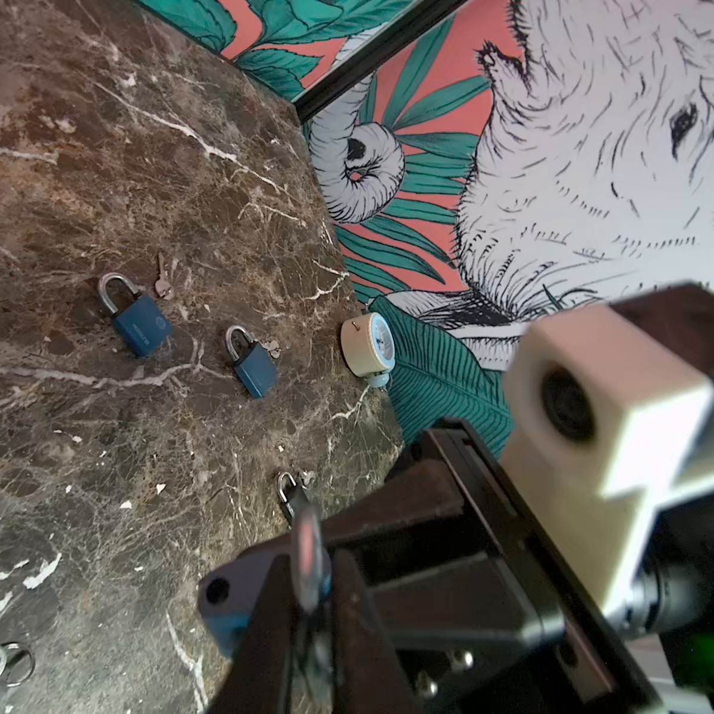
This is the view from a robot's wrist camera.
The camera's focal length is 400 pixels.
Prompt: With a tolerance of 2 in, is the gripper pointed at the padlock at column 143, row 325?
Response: nope

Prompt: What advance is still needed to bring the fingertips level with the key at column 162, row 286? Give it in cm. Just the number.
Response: 27.9

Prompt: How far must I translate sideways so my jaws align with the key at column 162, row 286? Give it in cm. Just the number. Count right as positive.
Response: -12.4

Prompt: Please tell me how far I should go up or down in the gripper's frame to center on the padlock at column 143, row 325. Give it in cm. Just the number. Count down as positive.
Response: 4.0

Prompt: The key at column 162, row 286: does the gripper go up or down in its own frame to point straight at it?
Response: down

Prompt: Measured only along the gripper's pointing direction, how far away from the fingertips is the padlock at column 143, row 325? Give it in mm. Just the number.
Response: 225

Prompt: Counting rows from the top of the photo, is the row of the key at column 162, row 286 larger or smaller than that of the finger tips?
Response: smaller

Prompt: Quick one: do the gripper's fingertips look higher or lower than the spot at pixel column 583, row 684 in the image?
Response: higher

